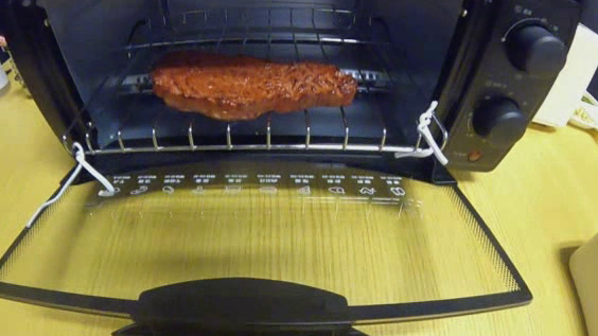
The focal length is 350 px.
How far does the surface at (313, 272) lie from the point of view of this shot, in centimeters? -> 20.9cm
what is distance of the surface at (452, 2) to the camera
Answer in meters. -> 0.169m
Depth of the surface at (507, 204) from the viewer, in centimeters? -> 25.8cm
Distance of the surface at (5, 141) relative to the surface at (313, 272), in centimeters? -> 38.4cm
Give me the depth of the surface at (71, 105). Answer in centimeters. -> 20.1cm
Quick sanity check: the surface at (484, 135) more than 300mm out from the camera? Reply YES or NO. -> NO
